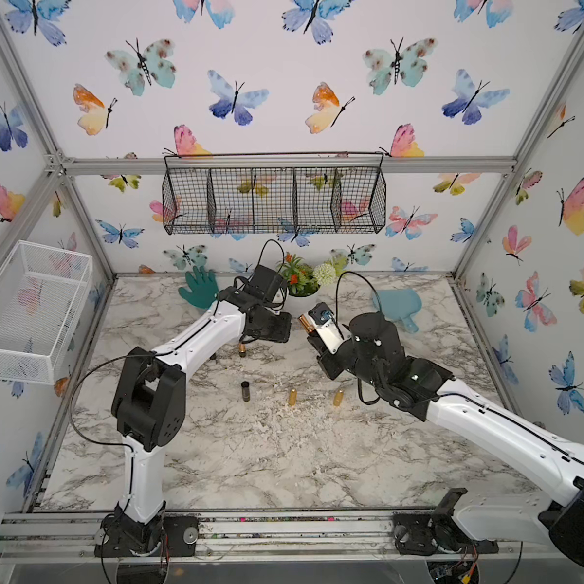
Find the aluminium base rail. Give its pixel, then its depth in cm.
(22, 535), 76.3 cm
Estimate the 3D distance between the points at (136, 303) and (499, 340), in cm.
109.6
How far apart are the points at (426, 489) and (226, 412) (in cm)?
49.0
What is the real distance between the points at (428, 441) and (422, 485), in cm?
10.5
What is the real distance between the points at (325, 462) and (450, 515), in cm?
28.4
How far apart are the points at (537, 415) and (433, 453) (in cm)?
34.5
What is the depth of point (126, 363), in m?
0.53
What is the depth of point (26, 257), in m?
0.78
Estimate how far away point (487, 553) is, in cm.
73.2
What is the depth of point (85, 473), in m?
0.83
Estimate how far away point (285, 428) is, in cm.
90.2
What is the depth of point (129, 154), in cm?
95.5
